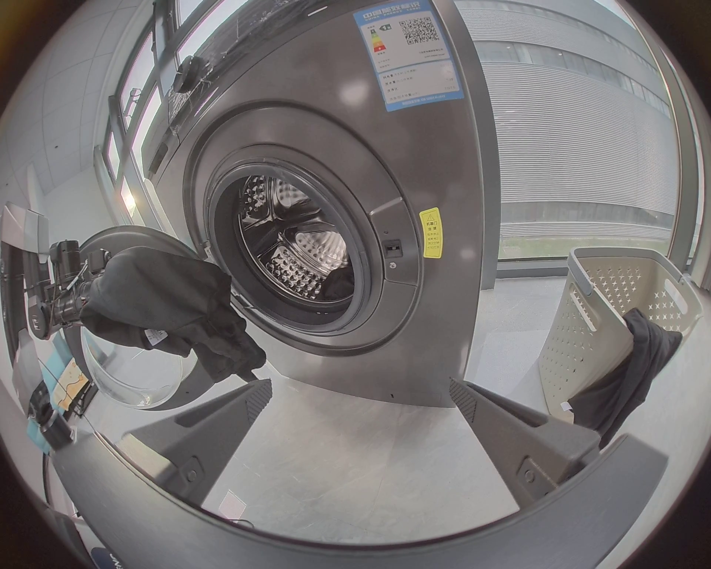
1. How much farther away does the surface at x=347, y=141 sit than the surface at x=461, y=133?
Around 38 mm, I think.
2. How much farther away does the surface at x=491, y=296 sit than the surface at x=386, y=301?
Around 429 mm, I think.
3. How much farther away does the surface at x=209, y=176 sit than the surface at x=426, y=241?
Around 43 mm, I think.
